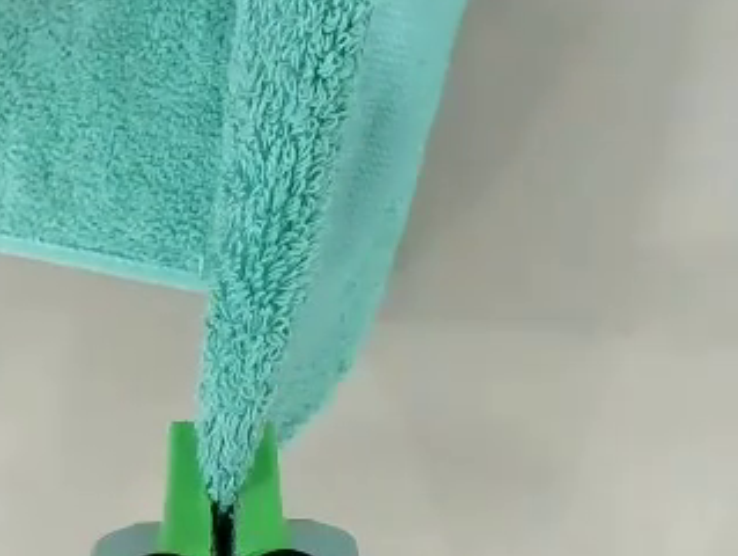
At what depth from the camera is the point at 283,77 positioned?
0.125 meters

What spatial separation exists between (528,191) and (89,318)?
14.9 centimetres

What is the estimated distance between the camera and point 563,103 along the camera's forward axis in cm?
24.5

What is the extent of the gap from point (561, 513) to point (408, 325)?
9.8 cm

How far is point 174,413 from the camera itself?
0.934ft

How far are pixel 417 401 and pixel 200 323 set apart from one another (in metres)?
0.078

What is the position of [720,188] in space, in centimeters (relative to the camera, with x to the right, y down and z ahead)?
(11.5, -2.7, 25.6)

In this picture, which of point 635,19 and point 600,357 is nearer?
point 635,19

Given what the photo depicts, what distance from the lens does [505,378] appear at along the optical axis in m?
0.280

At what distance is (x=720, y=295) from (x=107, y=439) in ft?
0.723

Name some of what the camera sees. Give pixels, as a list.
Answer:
- towel (251, 96)

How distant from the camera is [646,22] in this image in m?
0.236

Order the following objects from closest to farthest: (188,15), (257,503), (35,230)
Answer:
(257,503)
(188,15)
(35,230)

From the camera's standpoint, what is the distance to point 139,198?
25.2 centimetres

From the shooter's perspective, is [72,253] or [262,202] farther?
[72,253]

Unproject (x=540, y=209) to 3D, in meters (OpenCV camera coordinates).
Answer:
(0.054, -0.021, 0.258)

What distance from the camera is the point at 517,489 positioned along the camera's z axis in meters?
0.298

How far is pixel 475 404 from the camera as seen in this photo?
11.17 inches
